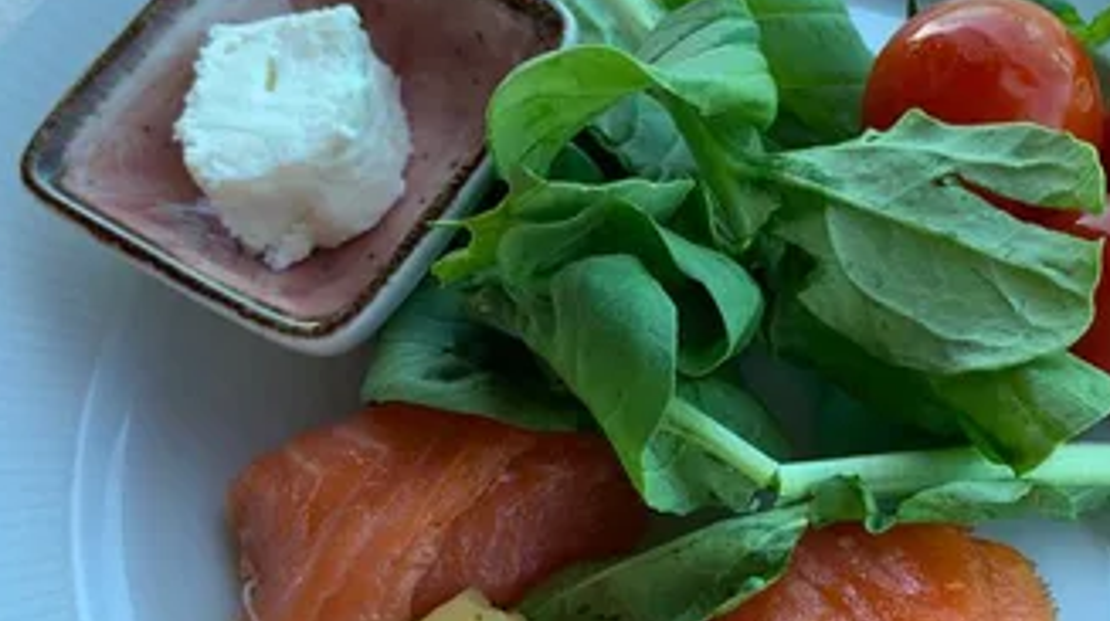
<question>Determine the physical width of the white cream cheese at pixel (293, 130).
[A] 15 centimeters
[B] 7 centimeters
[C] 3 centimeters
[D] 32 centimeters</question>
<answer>[C]</answer>
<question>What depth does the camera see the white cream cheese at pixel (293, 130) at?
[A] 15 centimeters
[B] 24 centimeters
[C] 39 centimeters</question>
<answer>[C]</answer>
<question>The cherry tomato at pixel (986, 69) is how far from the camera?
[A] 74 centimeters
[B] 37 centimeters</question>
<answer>[B]</answer>
